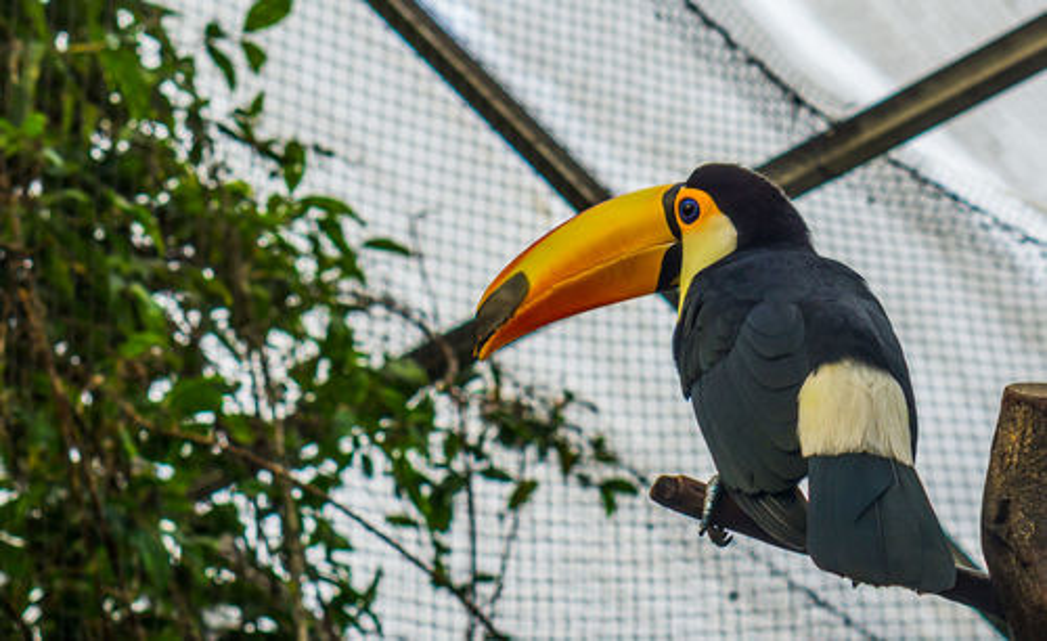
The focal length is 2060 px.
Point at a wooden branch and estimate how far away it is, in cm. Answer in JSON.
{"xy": [740, 522], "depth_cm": 155.5}
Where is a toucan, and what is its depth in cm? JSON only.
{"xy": [756, 361], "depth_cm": 153.1}
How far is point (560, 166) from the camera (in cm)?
220.8
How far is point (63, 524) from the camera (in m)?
2.044
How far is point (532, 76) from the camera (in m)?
2.325
